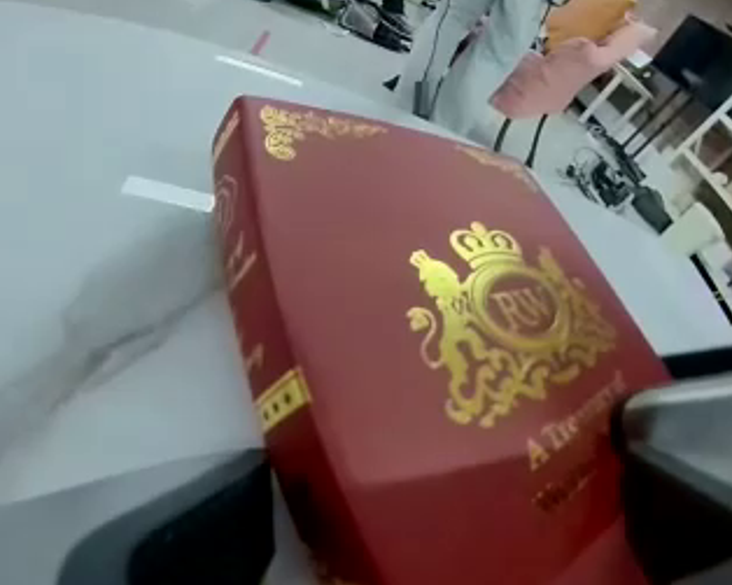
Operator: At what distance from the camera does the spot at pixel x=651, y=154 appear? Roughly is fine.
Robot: 2573 millimetres.
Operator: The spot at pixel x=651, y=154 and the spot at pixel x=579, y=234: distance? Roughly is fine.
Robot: 3667 millimetres.
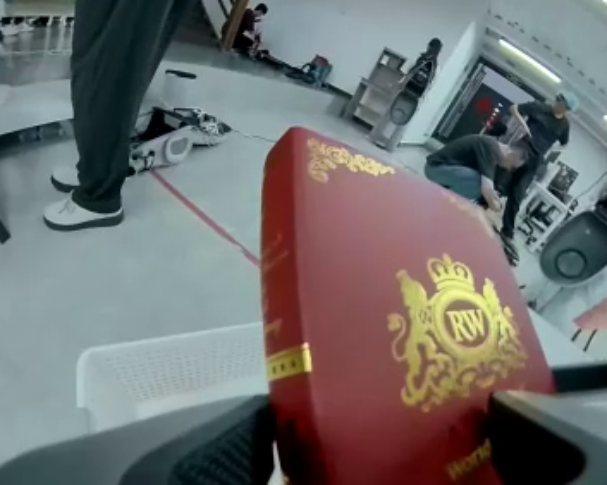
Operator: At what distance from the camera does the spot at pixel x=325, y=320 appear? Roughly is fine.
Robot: 87 millimetres.
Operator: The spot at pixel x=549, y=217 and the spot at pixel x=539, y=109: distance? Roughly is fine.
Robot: 2079 millimetres.
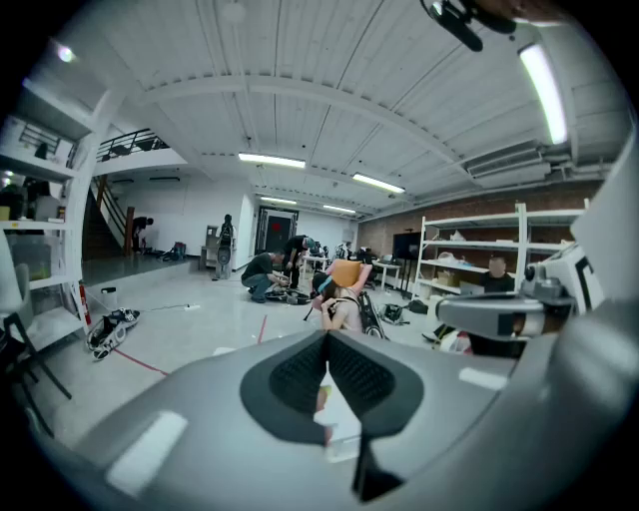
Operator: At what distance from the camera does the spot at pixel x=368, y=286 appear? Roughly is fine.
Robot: 4268 millimetres.
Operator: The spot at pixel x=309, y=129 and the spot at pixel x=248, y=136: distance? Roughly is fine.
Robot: 1106 millimetres.
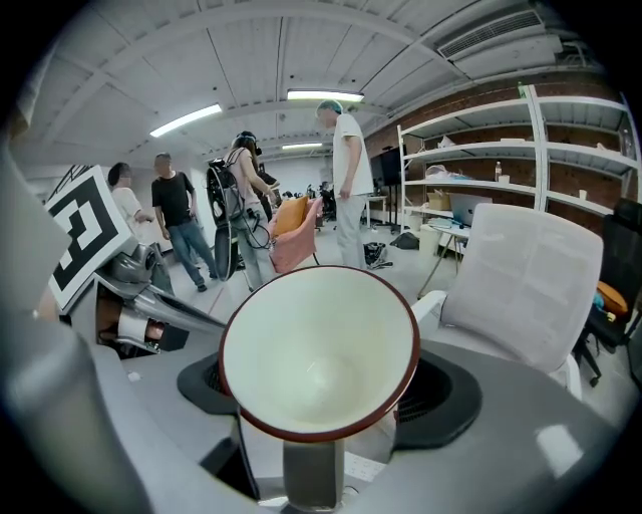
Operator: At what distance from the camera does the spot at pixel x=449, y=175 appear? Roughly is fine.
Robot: 1411 millimetres.
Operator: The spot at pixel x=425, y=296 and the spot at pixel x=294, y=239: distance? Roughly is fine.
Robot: 1047 millimetres.
